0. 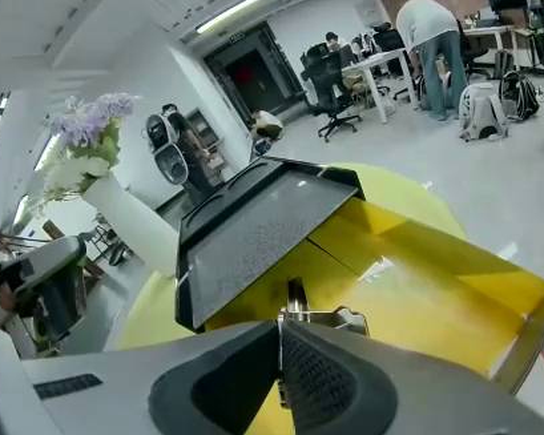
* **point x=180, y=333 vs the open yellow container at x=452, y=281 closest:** The open yellow container at x=452, y=281
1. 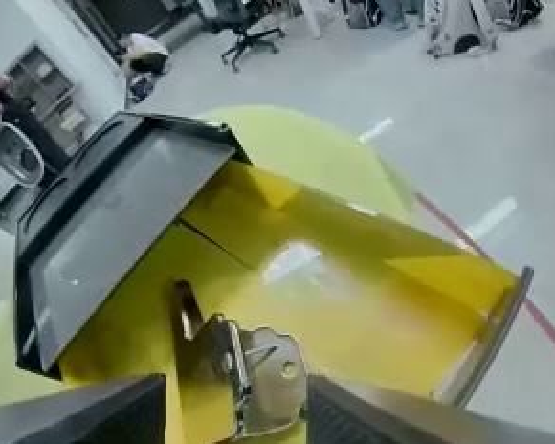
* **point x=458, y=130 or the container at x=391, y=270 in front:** The container at x=391, y=270
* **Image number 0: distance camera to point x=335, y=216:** 10 inches
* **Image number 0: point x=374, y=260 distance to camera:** 7 inches
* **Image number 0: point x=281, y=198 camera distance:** 10 inches
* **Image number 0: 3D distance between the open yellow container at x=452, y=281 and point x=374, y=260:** 3 inches
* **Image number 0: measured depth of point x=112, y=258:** 113 inches
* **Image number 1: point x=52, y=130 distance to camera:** 88 inches
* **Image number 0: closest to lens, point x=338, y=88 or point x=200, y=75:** Point x=338, y=88
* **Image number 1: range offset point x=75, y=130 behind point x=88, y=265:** 86 inches
